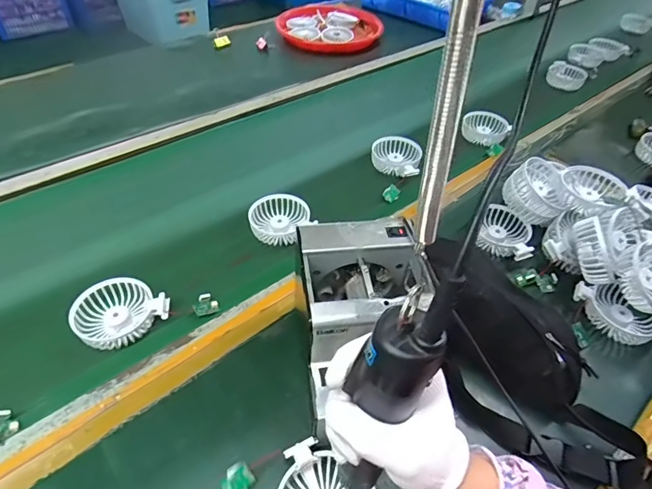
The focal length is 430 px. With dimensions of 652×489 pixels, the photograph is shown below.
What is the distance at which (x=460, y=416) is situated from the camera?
480 millimetres

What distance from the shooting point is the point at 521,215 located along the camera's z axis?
0.625 meters

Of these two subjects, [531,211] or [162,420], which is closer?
[162,420]

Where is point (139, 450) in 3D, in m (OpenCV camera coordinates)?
(-0.184, 0.203, 0.432)

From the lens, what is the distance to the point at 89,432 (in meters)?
0.445

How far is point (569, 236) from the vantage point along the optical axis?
59.2cm

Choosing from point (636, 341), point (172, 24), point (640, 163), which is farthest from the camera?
point (172, 24)

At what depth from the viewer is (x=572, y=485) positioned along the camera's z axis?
0.422 m

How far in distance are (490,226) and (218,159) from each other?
473 mm

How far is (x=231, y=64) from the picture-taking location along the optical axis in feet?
3.527

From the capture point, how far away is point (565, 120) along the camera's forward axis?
831 mm

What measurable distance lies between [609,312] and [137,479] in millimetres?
586

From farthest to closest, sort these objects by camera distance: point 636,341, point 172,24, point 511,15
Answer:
point 172,24 → point 511,15 → point 636,341

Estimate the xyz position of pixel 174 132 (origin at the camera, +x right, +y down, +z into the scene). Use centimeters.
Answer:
(-28.4, -21.1, 82.3)

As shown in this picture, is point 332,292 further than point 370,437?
Yes

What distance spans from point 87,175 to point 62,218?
8.1 cm

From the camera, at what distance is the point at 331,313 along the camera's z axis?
37.6 cm

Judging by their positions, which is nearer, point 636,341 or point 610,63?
point 636,341

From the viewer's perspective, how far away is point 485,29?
117.4cm

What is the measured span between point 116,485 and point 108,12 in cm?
268.2

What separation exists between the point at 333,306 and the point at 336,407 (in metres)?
0.128

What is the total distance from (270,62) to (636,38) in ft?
2.807

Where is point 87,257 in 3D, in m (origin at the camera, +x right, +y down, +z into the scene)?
(-0.405, 0.022, 0.750)
